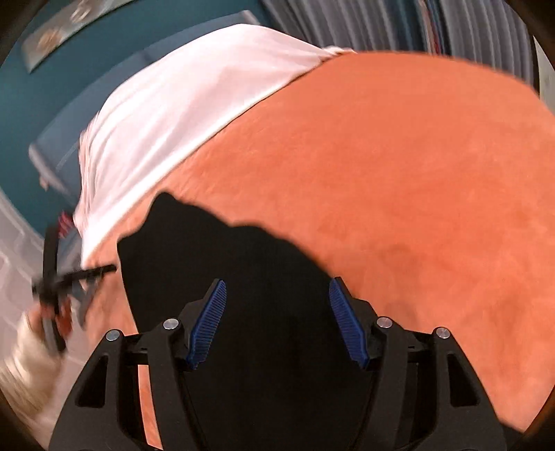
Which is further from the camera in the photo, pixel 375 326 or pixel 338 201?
pixel 338 201

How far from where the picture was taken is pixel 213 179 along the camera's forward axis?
0.42 m

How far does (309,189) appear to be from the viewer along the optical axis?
0.30 metres

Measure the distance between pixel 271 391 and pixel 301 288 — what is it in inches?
4.16

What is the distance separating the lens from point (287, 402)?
136mm

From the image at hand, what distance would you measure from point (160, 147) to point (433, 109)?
0.76 metres

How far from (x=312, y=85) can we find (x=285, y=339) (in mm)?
757

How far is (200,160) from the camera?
51.9 cm

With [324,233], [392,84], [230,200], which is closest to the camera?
[324,233]

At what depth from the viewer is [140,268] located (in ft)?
1.05

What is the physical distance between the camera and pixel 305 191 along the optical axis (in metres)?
0.30

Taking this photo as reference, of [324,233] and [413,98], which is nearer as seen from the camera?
[324,233]

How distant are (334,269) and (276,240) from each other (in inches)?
3.17

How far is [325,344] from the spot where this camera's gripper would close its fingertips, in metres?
0.08

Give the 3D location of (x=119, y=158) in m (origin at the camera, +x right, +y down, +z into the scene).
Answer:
(-0.532, -0.228, 0.545)

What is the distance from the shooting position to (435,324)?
133 mm

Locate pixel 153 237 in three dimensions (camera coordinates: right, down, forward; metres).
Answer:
(-0.240, 0.021, 0.363)

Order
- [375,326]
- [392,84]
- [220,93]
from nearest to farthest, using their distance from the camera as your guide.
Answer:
[375,326] → [392,84] → [220,93]

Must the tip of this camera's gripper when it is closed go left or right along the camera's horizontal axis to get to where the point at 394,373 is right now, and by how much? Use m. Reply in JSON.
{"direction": "right", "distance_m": 0.037}

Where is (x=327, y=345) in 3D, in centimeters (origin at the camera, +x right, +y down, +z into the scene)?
(4.2, 10.2, 16.1)

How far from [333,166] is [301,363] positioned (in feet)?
0.87

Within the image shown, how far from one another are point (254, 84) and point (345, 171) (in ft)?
2.08

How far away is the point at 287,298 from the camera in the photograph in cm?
20.4

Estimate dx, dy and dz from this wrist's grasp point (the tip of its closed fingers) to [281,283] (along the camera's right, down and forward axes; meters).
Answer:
(0.002, 0.022, 0.089)

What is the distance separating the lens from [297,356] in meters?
0.16

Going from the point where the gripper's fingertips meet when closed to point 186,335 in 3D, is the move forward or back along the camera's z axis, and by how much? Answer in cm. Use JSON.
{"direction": "back", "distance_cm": 5.6}
